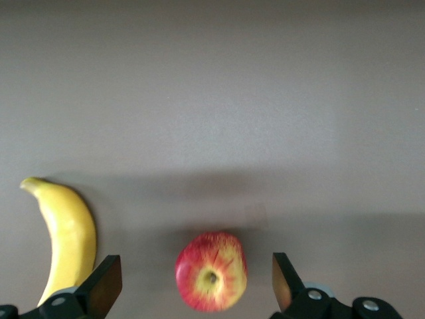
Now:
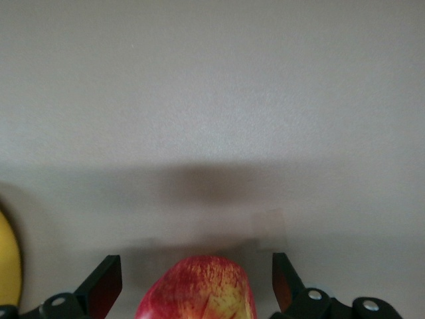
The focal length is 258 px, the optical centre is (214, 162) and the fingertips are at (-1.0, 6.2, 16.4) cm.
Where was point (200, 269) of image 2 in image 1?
[213, 237]
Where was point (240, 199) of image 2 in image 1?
[238, 196]
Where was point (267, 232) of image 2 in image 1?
[255, 218]
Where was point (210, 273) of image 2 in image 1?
[219, 239]
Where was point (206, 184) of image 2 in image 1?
[216, 186]
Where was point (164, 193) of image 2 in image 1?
[188, 192]
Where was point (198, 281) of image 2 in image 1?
[212, 242]
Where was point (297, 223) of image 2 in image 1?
[274, 213]
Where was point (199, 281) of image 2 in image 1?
[212, 242]
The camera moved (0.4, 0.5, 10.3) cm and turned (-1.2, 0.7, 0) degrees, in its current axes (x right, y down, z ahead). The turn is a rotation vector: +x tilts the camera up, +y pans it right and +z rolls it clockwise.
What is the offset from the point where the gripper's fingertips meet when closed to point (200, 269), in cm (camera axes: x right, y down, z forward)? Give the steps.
In image 1: (213, 237)
Lens distortion: small
Corrected for the turn = (213, 237) rotated by (1.2, -0.7, 0) degrees = (210, 231)
Parallax in y = 231 − 269 = -38 px
Pixels from centre = 231 − 162 = 69 px
Depth = (focal length × move down − pixels from centre × move ahead) ÷ parallax = (258 × 0.5 − 69 × 10.3) ÷ (-38) = (129 − 710.7) ÷ (-38) = -581.7 ÷ (-38) = 15.3 cm
Right of the camera = (x − centre x) × depth ÷ focal length = (200 − 214) × 15.3 ÷ 258 = -0.8 cm
Down from the camera = (y − centre y) × depth ÷ focal length = (269 − 162) × 15.3 ÷ 258 = 6.3 cm
Offset = (right, down, depth) − fingertips = (-0.8, 6.3, 15.3) − (-1.0, 6.2, 16.4) = (0.2, 0.1, -1.1) cm
Would the fingertips close on that exact spot? yes
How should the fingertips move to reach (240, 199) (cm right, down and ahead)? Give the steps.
In image 1: (238, 196)
Lens distortion: small
Corrected for the turn = (238, 196) rotated by (1.2, -0.7, 0) degrees = (235, 190)
Parallax in y = 190 − 199 = -9 px, too small to triangulate
Estimated depth ≈ 18.6 cm
Right of the camera = (x − centre x) × depth ÷ focal length = (240 − 214) × 18.6 ÷ 258 = 1.9 cm
Down from the camera = (y − centre y) × depth ÷ focal length = (199 − 162) × 18.6 ÷ 258 = 2.7 cm
Offset = (right, down, depth) − fingertips = (1.9, 2.7, 18.6) − (-1.0, 6.2, 16.4) = (2.9, -3.5, 2.2) cm
Would the fingertips close on that exact spot? no
